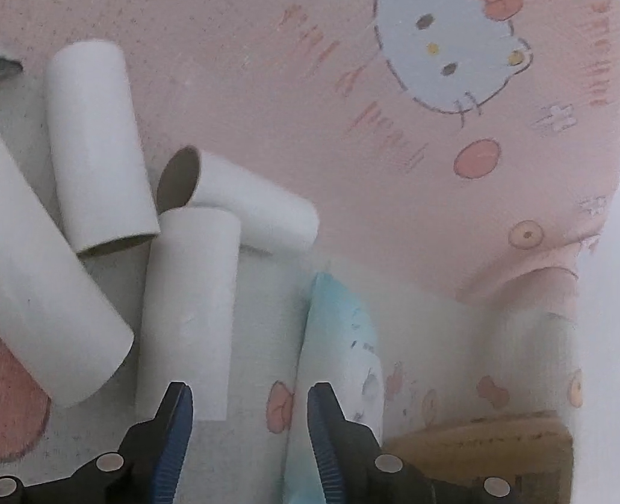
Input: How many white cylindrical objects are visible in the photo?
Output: Four
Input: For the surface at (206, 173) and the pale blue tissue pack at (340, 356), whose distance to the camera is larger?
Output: It would be the pale blue tissue pack at (340, 356).
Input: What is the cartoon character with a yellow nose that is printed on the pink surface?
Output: Hello Kitty
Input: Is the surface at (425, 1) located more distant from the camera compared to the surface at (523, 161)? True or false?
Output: false
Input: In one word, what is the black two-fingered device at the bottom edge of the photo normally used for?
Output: Gripping
